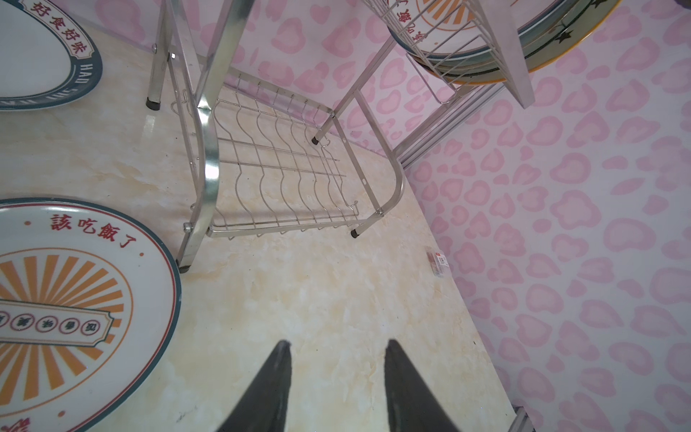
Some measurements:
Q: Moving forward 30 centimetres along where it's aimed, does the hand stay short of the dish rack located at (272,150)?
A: Yes
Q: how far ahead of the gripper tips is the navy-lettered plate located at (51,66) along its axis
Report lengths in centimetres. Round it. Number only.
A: 26
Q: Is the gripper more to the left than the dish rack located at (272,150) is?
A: No
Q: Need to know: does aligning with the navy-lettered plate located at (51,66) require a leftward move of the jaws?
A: Yes
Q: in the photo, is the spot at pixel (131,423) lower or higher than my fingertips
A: Lower
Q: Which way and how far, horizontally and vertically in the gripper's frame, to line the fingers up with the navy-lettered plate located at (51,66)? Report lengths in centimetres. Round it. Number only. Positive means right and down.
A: [-32, -11]
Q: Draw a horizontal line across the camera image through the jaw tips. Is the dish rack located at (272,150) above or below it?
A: Above
